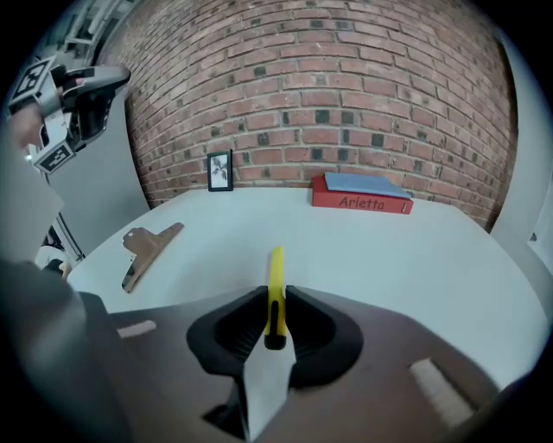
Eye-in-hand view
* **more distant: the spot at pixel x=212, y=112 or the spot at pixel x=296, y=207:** spot at pixel x=212, y=112
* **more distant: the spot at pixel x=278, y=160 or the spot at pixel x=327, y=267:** spot at pixel x=278, y=160
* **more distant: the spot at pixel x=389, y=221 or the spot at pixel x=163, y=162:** spot at pixel x=163, y=162
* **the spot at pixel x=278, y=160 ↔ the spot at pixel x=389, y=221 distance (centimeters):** 36.9
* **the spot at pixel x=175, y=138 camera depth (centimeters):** 44.2
